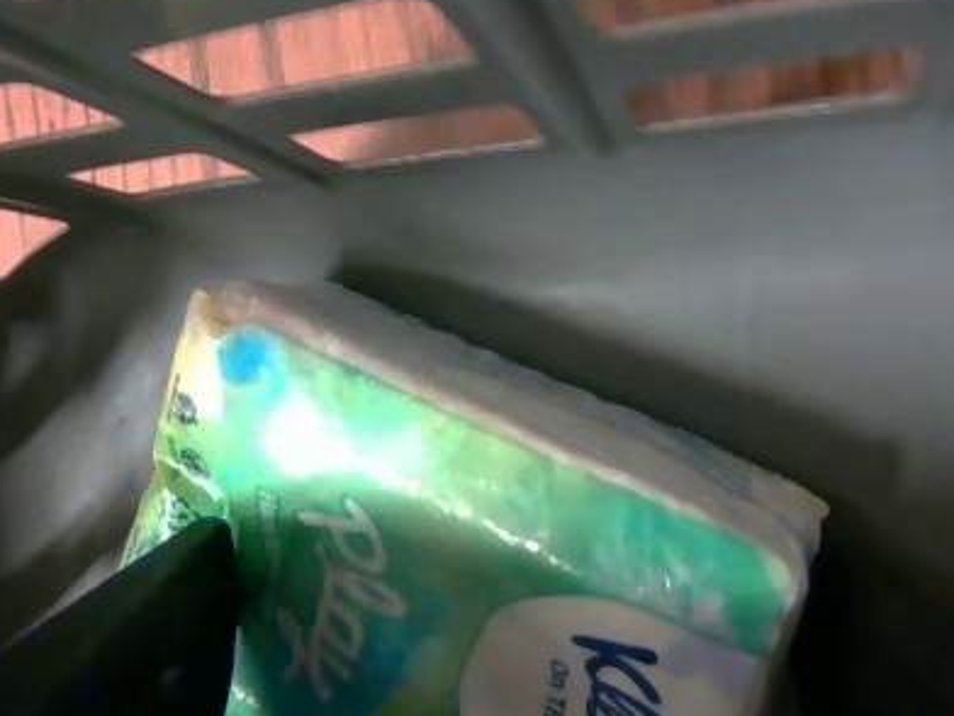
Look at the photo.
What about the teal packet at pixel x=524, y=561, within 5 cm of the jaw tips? Yes
